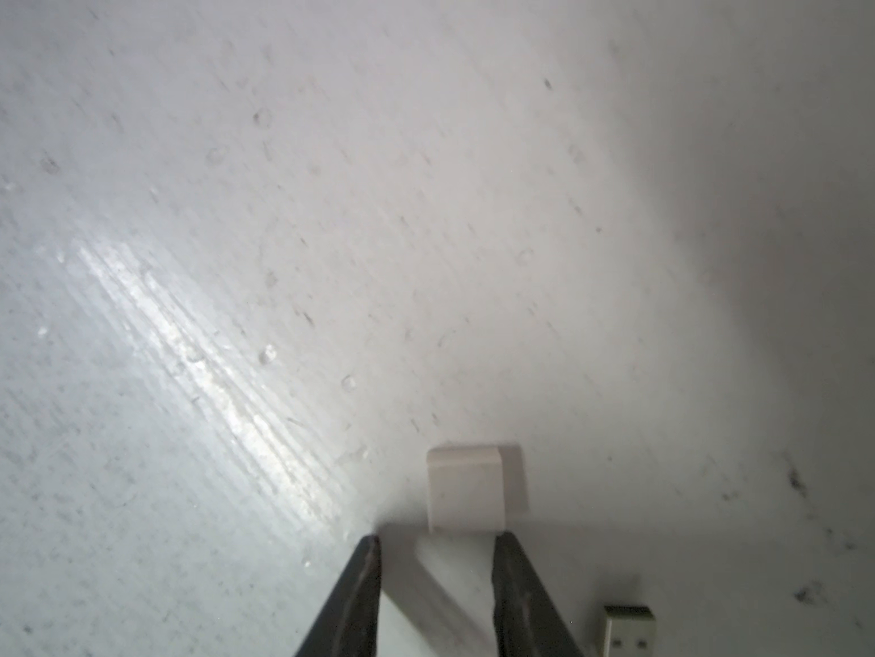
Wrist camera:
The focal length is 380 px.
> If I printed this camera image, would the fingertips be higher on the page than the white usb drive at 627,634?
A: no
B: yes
B
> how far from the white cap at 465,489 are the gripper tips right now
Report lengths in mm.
19 mm
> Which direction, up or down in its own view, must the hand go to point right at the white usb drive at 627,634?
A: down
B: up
A
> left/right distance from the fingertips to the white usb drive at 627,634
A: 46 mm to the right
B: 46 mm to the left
A
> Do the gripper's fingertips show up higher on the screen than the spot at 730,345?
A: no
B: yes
A
